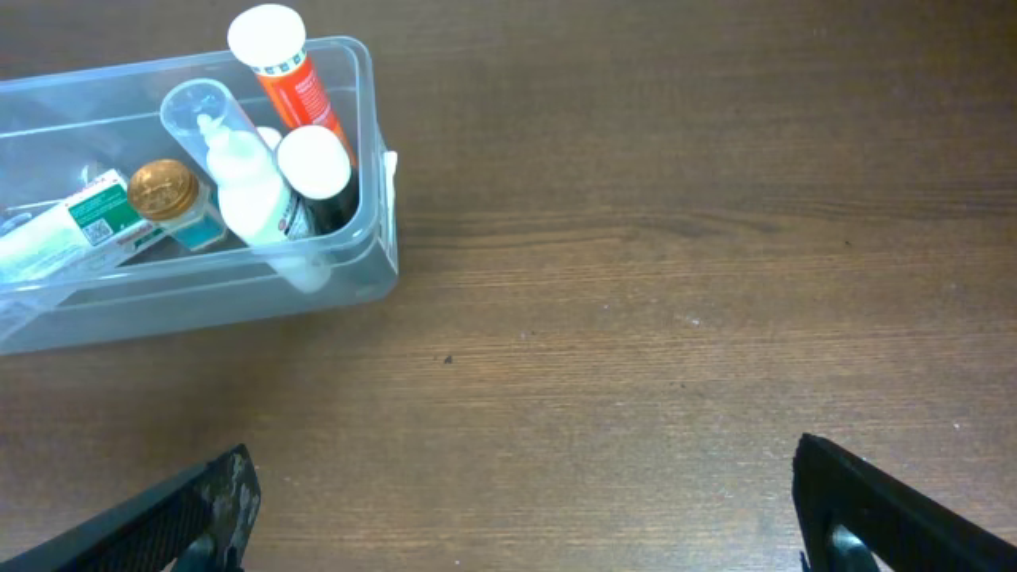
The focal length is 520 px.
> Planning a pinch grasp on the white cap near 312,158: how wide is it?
0.030 m
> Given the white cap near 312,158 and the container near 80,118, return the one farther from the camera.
the container
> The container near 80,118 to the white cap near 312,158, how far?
0.200 m
